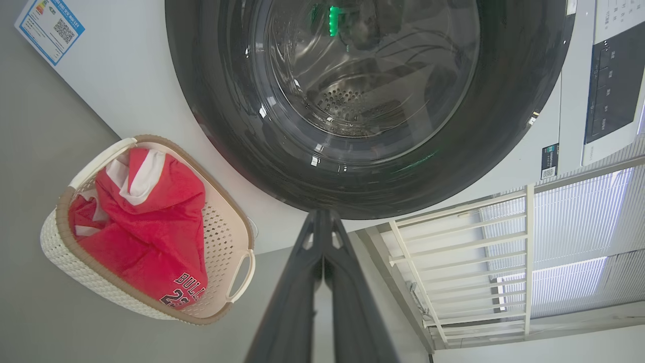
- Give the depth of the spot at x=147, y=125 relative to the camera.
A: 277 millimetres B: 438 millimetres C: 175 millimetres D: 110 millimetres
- B
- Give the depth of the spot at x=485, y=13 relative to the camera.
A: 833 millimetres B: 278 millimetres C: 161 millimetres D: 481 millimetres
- B
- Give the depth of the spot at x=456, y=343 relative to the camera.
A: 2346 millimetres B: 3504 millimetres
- A
